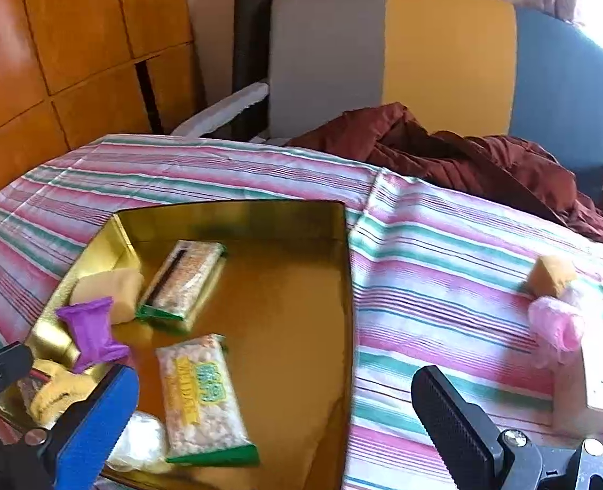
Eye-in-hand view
Query: So how far away from us is the spot at (188, 41) in this picture in centimeters?
Result: 119.7
Query: Between the striped worktop at (436, 270) and the spot at (78, 139), which is at greater depth?
Result: spot at (78, 139)
Query: Okay, the spot at (271, 439) versus the spot at (196, 25): which one's closer to the camera?
Result: spot at (271, 439)
Query: Who's farther from the camera here, the spot at (509, 57) or the spot at (291, 251)?
Result: spot at (509, 57)
Query: From this vantage point, how far off is the spot at (452, 285) in centimeters?
Result: 30.6
